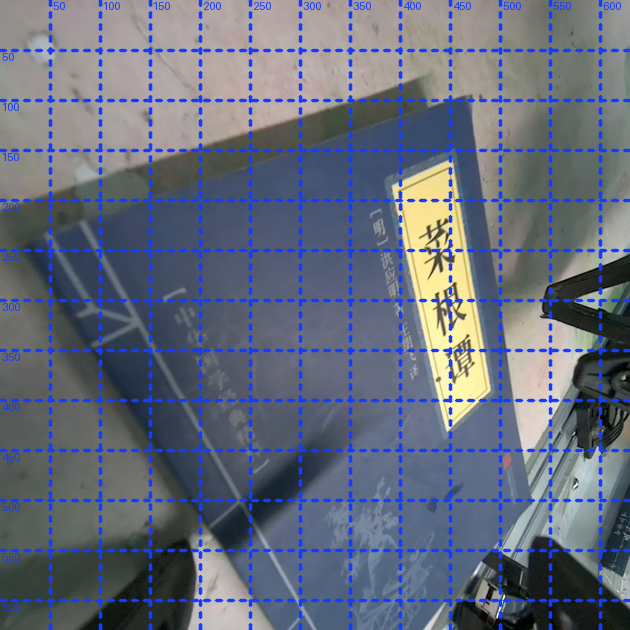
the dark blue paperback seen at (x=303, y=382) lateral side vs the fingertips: left
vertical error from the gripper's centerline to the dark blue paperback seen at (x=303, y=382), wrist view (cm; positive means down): -3.4
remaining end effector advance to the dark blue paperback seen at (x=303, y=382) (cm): 2.3
